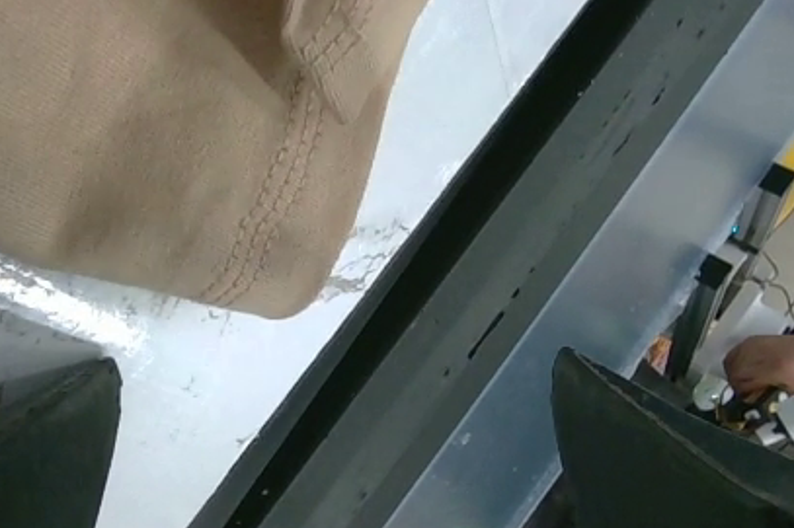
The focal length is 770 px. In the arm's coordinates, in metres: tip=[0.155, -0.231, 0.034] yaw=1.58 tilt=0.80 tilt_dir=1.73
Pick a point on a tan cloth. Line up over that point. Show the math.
Tan cloth: at (88, 39)
Where the gripper would land: (227, 293)
Error right in the image ~ -0.020 m
Error up in the image ~ 0.069 m
Image right, in the arm's axes = (cos(yaw), sin(yaw)) = (cos(1.58), sin(1.58)) = (-0.009, 1.000)
Image up, in the arm's axes = (-sin(yaw), cos(yaw)) = (-1.000, -0.009)
Move = error right * image right + error up * image up = -0.020 * (-0.009, 1.000) + 0.069 * (-1.000, -0.009) = (-0.069, -0.021) m
Goal = tip + move = (0.155, -0.231) + (-0.069, -0.021) = (0.086, -0.252) m
Distance to move = sqrt((-0.069)**2 + (-0.021)**2) = 0.072 m
Already lined up (within 0.02 m)? 0.072 >= 0.02, so no
